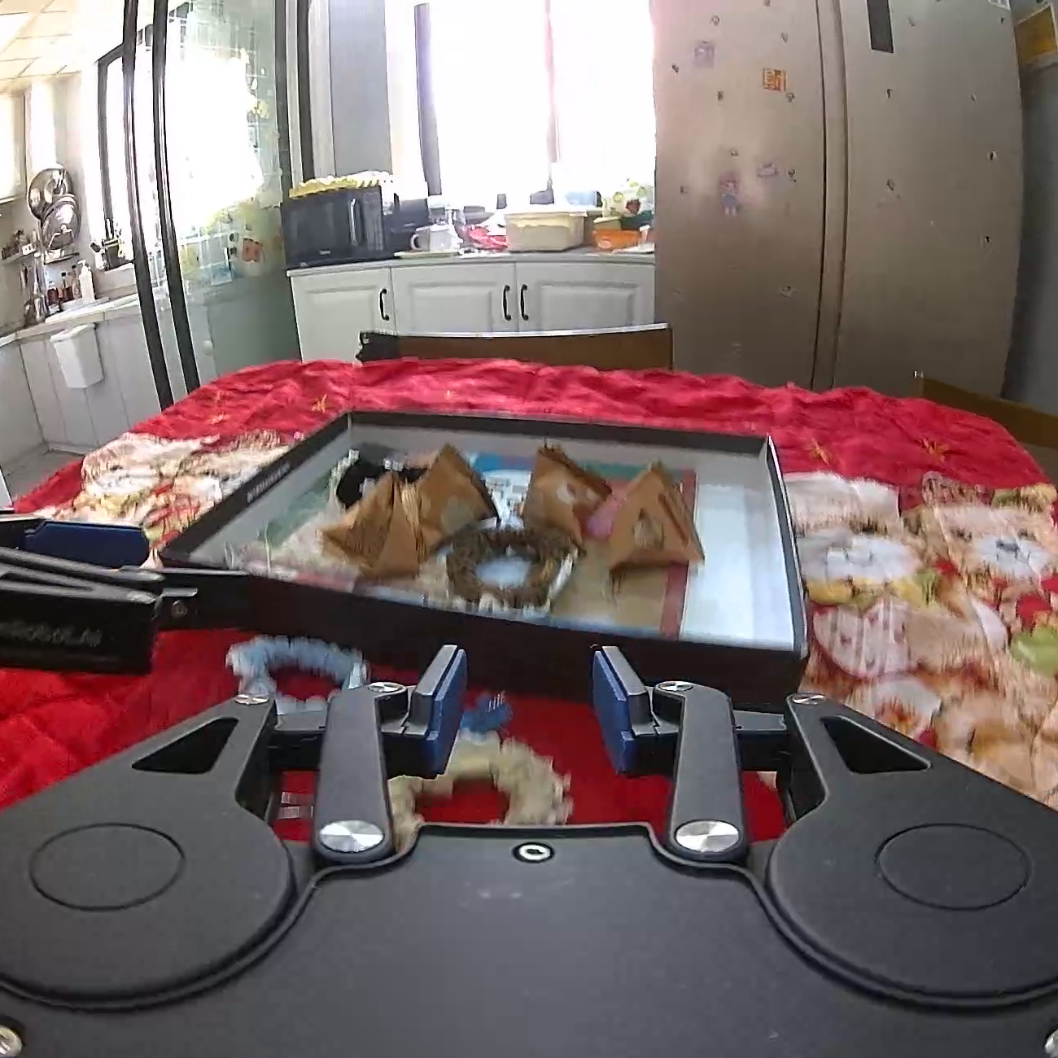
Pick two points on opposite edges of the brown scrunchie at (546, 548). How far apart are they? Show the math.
True size ≈ 5.6 cm
Opposite edges: (446, 567), (560, 568)
Apparent size = √((560 − 446)² + (568 − 567)²) = 114 px
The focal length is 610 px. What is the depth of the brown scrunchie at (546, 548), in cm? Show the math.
Distance = focal length × true size ÷ apparent size = 610 × 5.6 ÷ 114 = 30.0 cm
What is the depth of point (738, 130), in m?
1.09
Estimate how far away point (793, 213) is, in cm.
114.4
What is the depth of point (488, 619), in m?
0.23
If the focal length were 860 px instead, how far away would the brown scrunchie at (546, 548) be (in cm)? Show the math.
Distance = focal length × true size ÷ apparent size = 860 × 5.6 ÷ 114 = 42.2 cm
